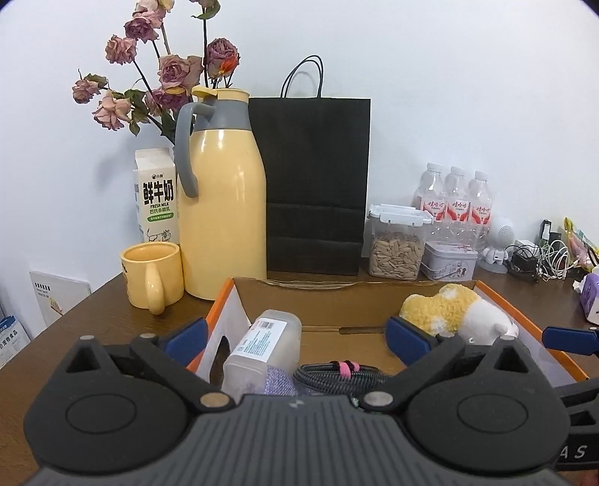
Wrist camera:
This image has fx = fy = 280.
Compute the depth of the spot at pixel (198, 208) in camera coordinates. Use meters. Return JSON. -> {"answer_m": 0.360}
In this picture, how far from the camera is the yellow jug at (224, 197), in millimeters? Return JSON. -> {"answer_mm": 363}
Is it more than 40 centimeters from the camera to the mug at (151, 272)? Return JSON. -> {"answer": false}
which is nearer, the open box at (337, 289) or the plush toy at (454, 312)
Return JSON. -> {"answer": "plush toy"}
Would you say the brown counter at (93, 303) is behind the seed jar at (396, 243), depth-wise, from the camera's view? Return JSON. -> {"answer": false}
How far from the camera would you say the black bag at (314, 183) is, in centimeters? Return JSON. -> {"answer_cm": 48.5}
